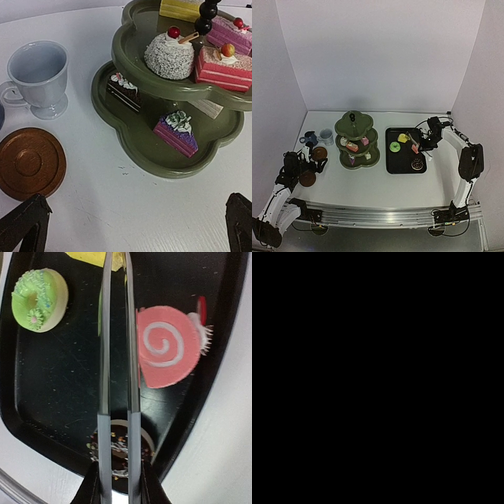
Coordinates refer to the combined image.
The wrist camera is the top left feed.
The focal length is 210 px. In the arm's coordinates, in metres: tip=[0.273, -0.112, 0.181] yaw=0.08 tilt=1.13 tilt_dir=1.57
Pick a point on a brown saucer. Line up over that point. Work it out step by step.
Brown saucer: at (28, 163)
Where the gripper would land: (112, 229)
Gap right in the picture: about -0.122 m
Gap up in the picture: about 0.074 m
Picture right, in the arm's axes = (cos(yaw), sin(yaw)) = (cos(0.08), sin(0.08)) = (0.997, 0.080)
Picture up, in the arm's axes = (-sin(yaw), cos(yaw)) = (-0.080, 0.997)
Move = gap right * picture right + gap up * picture up = -0.122 * (0.997, 0.080) + 0.074 * (-0.080, 0.997) = (-0.128, 0.064) m
New position = tip + move = (0.273, -0.112) + (-0.128, 0.064) = (0.145, -0.048) m
Length of the move = sqrt((-0.128)^2 + 0.064^2) = 0.143 m
Lined up before moving (within 0.02 m)? 0.143 >= 0.02, so no
